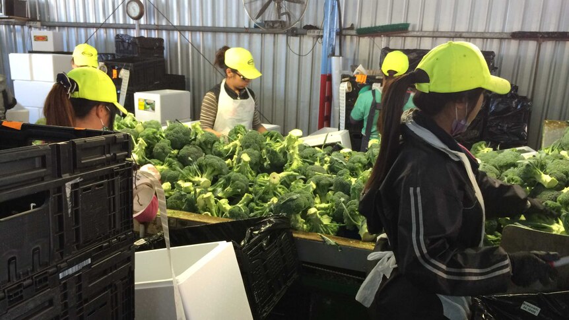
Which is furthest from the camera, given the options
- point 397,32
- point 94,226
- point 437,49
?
point 397,32

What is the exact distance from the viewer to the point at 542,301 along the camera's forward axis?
1.32 meters

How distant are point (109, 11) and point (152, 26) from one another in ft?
2.96

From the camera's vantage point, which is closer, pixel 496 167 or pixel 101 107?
pixel 101 107

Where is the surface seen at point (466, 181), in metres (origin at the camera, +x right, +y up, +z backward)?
(0.58, -0.07, -1.35)

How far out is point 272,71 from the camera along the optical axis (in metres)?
6.09

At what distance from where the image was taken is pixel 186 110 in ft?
18.4

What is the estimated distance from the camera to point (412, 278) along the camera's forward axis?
1306mm

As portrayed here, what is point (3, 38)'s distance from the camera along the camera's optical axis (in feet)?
26.3

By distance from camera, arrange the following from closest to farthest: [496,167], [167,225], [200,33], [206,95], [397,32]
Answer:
1. [167,225]
2. [496,167]
3. [206,95]
4. [397,32]
5. [200,33]

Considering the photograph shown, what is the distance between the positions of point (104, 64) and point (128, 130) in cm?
320

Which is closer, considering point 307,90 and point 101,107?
point 101,107

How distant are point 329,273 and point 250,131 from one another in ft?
4.16

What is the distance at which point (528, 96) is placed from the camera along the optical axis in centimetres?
493

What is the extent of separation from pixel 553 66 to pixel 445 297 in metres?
4.47

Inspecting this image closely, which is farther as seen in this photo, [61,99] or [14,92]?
[14,92]

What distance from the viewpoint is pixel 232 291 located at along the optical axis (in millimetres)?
1495

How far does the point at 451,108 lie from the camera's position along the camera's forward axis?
1442 millimetres

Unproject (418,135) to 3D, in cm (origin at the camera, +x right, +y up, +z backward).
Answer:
(43, 8, -135)

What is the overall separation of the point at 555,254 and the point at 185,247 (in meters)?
1.27

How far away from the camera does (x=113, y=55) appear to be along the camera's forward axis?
21.3 feet

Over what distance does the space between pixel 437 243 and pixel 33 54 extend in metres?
6.41

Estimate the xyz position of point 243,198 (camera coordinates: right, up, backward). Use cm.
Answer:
(-22, -21, -230)
